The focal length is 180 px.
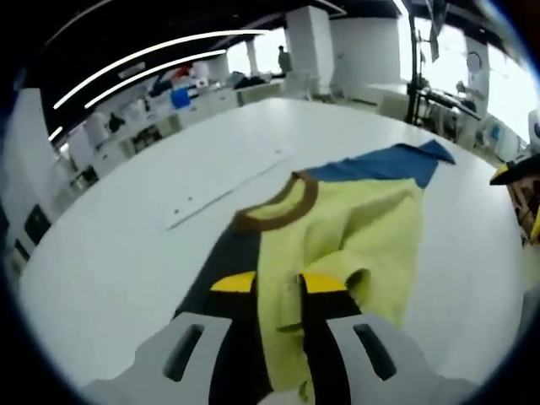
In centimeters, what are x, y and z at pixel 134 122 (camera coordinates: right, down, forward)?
(-152.1, -81.2, 134.1)

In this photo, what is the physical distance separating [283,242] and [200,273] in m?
0.102

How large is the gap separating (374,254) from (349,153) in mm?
244

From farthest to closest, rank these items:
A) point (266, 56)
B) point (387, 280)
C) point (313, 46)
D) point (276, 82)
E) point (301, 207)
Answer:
point (266, 56), point (313, 46), point (276, 82), point (301, 207), point (387, 280)

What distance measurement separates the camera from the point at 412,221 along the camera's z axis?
171mm

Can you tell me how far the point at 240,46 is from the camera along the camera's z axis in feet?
13.860

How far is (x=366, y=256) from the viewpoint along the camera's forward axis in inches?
5.77

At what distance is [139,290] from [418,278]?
0.326m

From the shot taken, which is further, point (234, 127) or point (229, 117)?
point (229, 117)

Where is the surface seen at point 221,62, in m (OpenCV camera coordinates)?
(-1.880, -4.637, 4.625)

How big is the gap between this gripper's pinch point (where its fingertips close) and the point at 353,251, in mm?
79

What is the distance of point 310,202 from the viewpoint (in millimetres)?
236

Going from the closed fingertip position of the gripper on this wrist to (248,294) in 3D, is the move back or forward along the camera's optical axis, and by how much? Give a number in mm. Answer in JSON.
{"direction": "back", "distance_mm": 40}

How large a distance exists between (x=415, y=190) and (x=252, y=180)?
0.870ft

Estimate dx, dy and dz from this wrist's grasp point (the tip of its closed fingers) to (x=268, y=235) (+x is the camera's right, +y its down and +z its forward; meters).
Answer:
(-0.006, -0.007, 0.079)

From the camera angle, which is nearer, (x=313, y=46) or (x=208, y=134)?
(x=208, y=134)

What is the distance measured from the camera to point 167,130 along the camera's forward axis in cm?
324.8

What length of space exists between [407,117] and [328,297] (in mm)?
927

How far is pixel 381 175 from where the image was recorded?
0.864 feet

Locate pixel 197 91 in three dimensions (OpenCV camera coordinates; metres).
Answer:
(-1.991, -2.680, 3.594)

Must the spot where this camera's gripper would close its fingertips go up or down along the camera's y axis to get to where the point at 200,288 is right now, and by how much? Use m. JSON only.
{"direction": "down", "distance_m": 0.046}

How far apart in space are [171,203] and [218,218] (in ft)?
0.378

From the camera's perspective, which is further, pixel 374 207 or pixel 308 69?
pixel 308 69

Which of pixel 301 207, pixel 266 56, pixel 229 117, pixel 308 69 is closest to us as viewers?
pixel 301 207

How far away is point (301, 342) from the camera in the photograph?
0.360 ft

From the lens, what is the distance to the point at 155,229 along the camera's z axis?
23.8cm

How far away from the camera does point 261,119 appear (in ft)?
1.949
